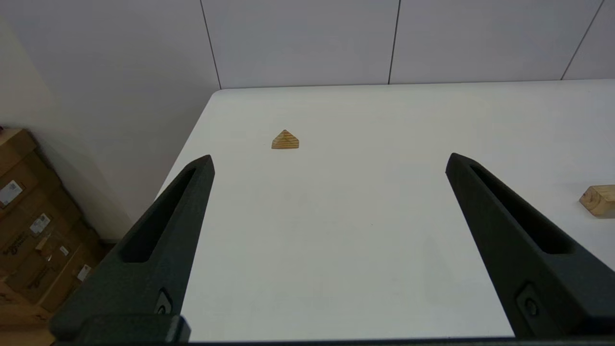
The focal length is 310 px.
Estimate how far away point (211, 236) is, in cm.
40.2
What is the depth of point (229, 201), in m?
0.449
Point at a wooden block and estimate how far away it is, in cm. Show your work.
Pixel: (596, 200)
Opposite edges: (597, 185), (597, 215)
Apparent size = 215 − 185 = 30 px
Real size ≈ 4.0 cm
Depth = focal length × real size ÷ apparent size = 310 × 4.0 ÷ 30 = 41.3 cm
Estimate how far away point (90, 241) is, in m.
1.186
